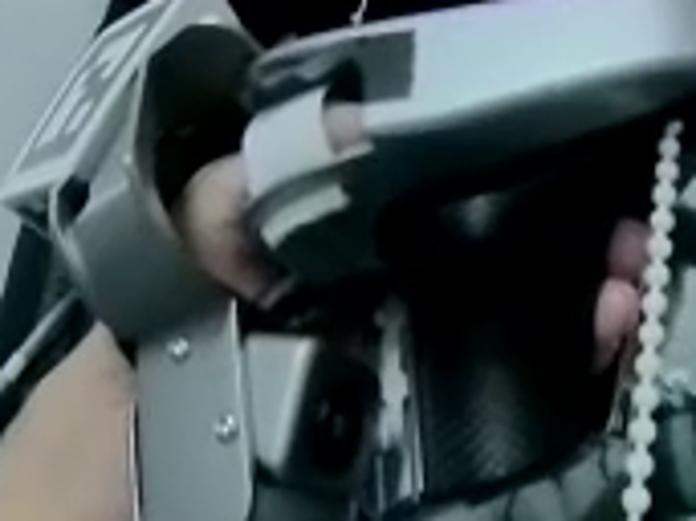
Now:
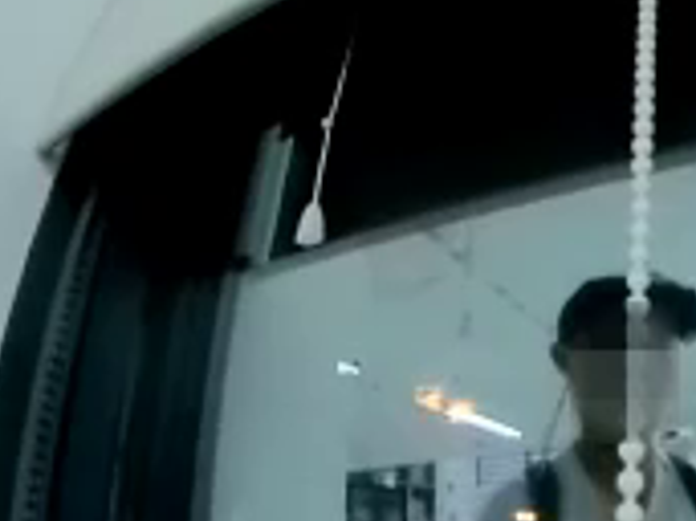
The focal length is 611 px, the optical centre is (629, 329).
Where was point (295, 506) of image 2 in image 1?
hidden
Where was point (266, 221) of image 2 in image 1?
hidden
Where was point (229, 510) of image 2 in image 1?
hidden
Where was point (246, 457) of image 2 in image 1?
hidden
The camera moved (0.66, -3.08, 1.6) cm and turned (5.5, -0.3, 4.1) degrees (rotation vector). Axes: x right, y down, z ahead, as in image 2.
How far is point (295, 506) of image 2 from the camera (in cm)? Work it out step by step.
Same point in image 1: hidden, so can't triangulate
Depth ~ 54.3 cm
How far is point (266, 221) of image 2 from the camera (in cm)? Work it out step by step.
Same point in image 1: hidden, so can't triangulate
Depth ~ 67.0 cm
